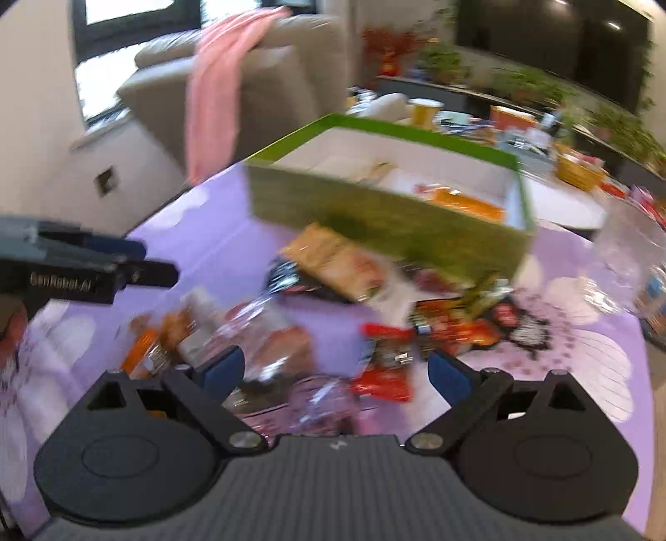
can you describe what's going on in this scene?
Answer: a gripper is over a table with a purple flowered cloth, where lots of wrapped snacks are scattered near an open green box. another gripper reaches in from the left. behind the table there's a pale armchair, some plants and a big dark screen on the wall.
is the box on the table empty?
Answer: no, there are a few packets inside it.
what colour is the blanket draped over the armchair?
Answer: pink
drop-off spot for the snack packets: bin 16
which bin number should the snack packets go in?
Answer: bin 16
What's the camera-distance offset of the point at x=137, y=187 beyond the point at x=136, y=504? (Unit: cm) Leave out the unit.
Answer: 100.8
